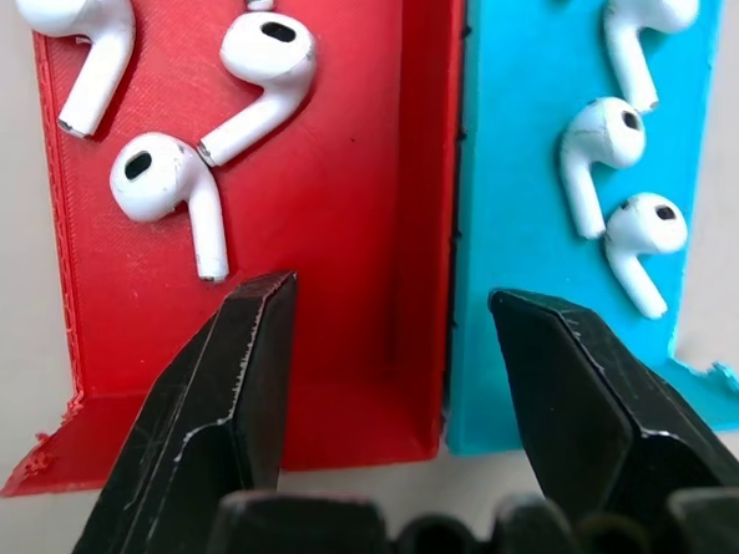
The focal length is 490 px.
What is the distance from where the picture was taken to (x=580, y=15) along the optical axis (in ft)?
0.367

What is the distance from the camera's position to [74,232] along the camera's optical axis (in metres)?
0.104

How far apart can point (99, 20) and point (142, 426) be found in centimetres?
7.6

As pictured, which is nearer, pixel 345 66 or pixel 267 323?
pixel 267 323

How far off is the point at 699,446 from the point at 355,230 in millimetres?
78

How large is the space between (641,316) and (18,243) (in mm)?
152

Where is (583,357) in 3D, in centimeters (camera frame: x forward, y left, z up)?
(7.0, -3.0, -1.1)

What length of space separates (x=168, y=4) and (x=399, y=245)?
7.2cm

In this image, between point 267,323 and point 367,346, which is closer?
point 267,323

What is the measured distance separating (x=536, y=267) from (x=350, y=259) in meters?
0.045

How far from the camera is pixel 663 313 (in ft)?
0.427

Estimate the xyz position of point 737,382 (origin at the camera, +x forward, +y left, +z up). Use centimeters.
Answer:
(12.4, -9.2, -2.7)

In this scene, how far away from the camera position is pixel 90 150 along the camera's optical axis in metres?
0.102

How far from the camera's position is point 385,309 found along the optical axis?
4.80 inches

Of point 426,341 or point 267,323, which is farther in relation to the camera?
point 426,341

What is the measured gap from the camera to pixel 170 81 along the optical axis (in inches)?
4.03

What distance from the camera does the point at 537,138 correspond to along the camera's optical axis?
116mm

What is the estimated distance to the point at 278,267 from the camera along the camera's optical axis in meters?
0.114

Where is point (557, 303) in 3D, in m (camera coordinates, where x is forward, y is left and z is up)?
(0.085, -0.032, -0.004)

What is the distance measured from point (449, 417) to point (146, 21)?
106 millimetres

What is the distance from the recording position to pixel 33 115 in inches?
3.90
